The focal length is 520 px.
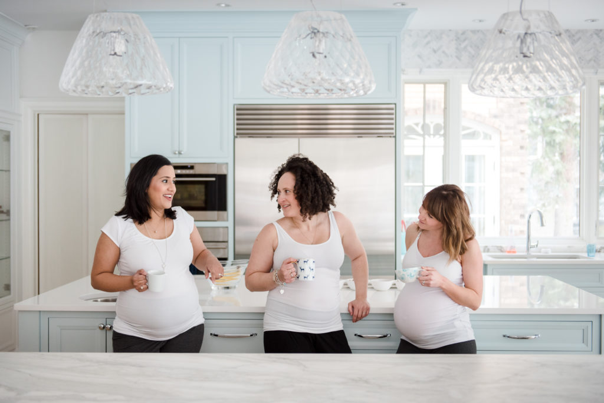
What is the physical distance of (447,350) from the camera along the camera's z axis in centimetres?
185

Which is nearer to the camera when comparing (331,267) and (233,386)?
(233,386)

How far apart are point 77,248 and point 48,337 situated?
251cm

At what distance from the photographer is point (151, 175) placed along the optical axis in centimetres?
195

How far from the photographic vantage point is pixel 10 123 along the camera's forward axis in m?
4.20

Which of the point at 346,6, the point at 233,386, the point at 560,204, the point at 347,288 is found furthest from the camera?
the point at 560,204

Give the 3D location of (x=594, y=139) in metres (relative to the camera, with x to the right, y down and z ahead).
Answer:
(2.54, -0.53, 4.50)

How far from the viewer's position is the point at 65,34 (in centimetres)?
428

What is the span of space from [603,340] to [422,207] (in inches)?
37.9

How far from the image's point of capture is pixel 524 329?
213 cm

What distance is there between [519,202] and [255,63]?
2608 millimetres

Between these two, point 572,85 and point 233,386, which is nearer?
point 233,386

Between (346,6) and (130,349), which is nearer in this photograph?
(130,349)

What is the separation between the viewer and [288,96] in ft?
6.33

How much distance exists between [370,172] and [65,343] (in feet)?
7.72

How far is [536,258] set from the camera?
423 centimetres

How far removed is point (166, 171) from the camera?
1.97 meters

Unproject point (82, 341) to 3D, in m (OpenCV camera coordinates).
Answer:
(-0.93, 0.59, 2.19)

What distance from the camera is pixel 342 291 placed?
241 cm

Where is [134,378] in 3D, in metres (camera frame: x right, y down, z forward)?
(-0.36, 0.39, 1.13)

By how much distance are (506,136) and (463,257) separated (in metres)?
3.07

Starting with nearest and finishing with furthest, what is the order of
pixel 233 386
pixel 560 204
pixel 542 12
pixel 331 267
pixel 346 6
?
pixel 233 386 → pixel 542 12 → pixel 331 267 → pixel 346 6 → pixel 560 204

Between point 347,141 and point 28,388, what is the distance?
9.89 ft
